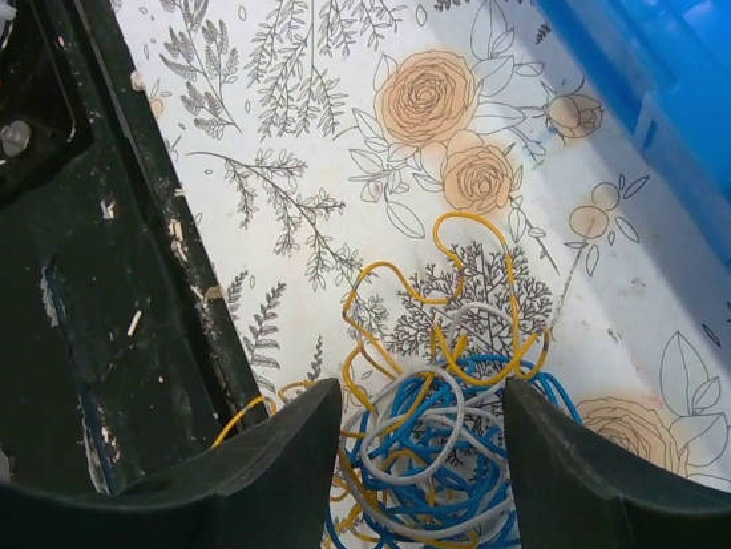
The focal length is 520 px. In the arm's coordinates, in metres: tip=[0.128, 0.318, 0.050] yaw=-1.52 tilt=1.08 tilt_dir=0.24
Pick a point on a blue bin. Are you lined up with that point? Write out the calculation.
Blue bin: at (727, 92)
Spot straight below the gripper: (448, 395)
Gap right in the image ≈ 0.079 m
Gap up in the image ≈ 0.063 m
Image right, in the arm's axes = (cos(yaw), sin(yaw)) = (cos(-1.52), sin(-1.52)) = (0.051, -0.999)
Image up, in the arm's axes = (-sin(yaw), cos(yaw)) = (0.999, 0.051)
Move = gap right × image right + gap up × image up = 0.079 × (0.051, -0.999) + 0.063 × (0.999, 0.051) = (0.067, -0.076) m
Target = tip + move = (0.128, 0.318) + (0.067, -0.076) = (0.195, 0.242) m
Distance to move = √(0.067² + (-0.076)²) = 0.101 m
Lined up (within 0.02 m)? 0.101 ≥ 0.02, so no
